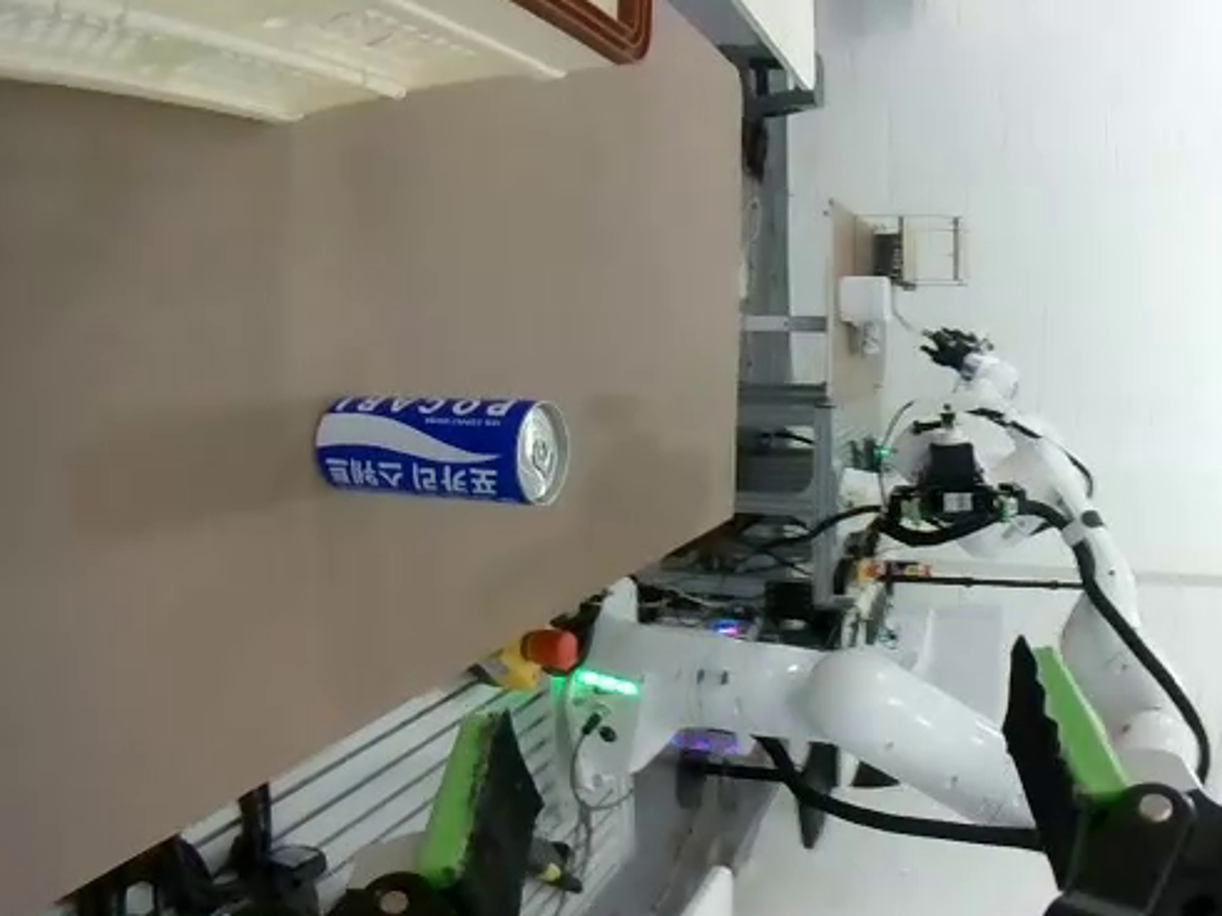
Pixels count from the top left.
**Question:** The small can — how wide is it in reality, in millimetres? No need to be exact.
**Answer:** It measures about 49 mm.

**Question:** distance from camera to the small can, in millimetres? No need to be exact.
**Answer:** Approximately 425 mm.

